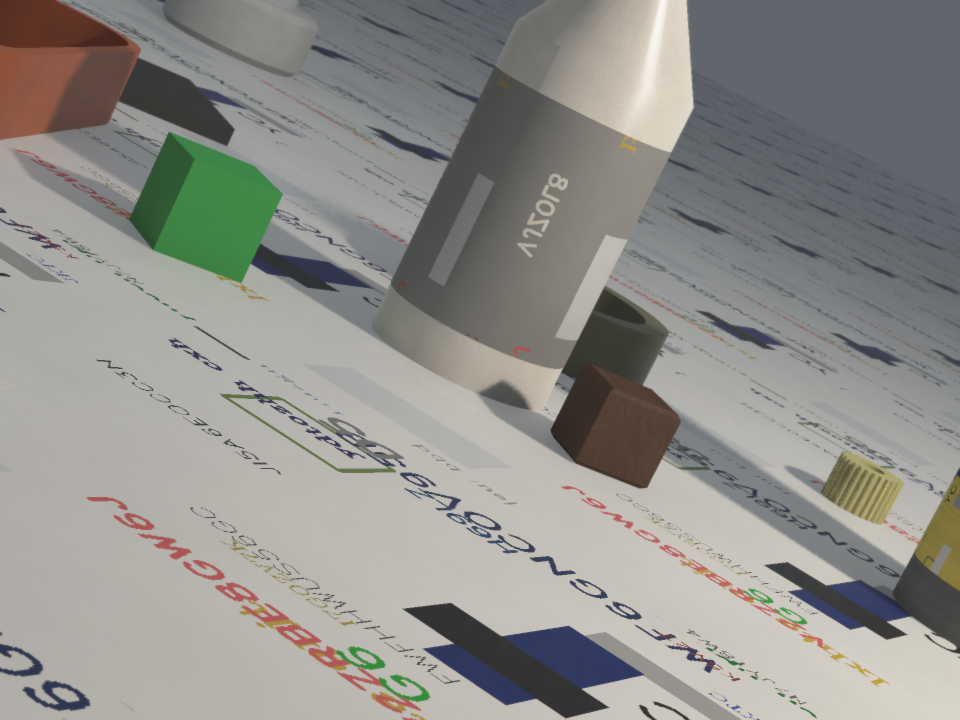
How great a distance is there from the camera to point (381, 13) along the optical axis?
218.1 cm

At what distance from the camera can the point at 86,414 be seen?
490mm

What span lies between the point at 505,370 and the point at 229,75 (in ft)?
1.671

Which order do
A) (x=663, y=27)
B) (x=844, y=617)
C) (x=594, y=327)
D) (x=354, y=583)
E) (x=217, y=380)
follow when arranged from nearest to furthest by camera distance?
(x=354, y=583) → (x=217, y=380) → (x=844, y=617) → (x=663, y=27) → (x=594, y=327)

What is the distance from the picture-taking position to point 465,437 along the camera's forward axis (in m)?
0.638

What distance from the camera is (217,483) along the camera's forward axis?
1.597ft

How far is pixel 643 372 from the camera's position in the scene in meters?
0.830

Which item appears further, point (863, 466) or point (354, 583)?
point (863, 466)

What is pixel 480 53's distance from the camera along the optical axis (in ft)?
7.576

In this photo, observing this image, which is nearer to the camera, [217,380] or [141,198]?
[217,380]

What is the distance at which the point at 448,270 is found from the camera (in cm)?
69.9

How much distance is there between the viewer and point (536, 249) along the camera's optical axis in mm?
693

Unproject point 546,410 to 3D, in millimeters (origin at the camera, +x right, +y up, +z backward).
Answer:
(21, -16, -728)

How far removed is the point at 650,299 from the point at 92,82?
382 millimetres

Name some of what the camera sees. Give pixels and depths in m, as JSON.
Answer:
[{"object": "cube", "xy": [205, 207], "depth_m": 0.681}, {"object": "gear", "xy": [862, 488], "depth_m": 0.807}]

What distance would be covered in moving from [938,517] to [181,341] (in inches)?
9.86

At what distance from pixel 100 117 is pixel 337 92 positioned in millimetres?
503

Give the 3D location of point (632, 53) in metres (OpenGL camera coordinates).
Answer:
(0.046, 0.093, -0.685)
